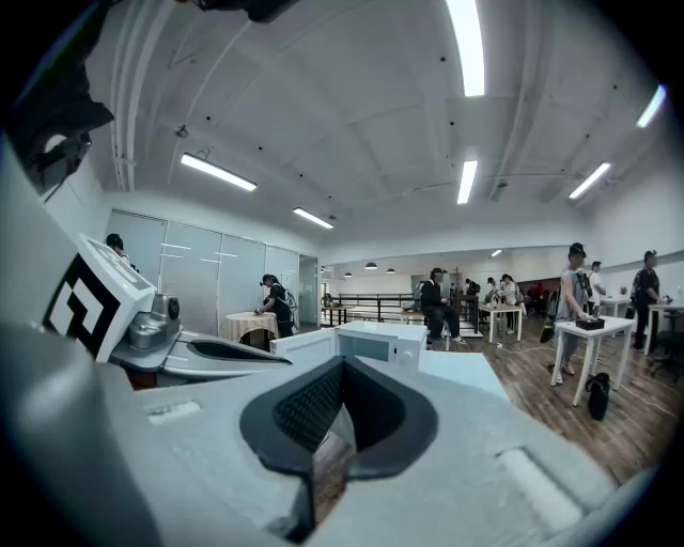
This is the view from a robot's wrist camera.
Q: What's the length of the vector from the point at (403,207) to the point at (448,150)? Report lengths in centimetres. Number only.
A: 200.6
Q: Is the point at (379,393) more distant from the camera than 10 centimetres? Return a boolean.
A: false
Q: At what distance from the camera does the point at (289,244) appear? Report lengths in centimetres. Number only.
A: 427.9
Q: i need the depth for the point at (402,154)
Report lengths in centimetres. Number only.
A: 240.8
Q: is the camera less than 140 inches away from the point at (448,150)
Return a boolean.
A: true
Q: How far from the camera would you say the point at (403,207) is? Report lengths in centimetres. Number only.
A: 404.4
